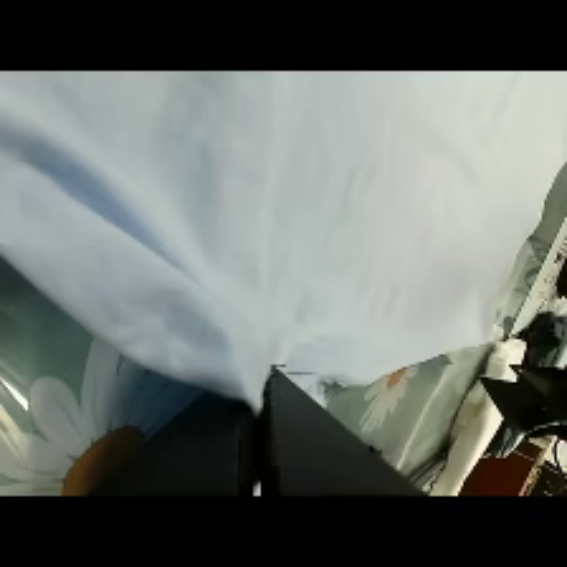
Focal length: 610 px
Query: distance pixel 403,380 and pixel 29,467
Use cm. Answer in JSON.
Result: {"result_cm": 37.3}
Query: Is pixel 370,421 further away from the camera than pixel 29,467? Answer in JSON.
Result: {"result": true}
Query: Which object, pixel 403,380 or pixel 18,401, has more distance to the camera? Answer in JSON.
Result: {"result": "pixel 403,380"}
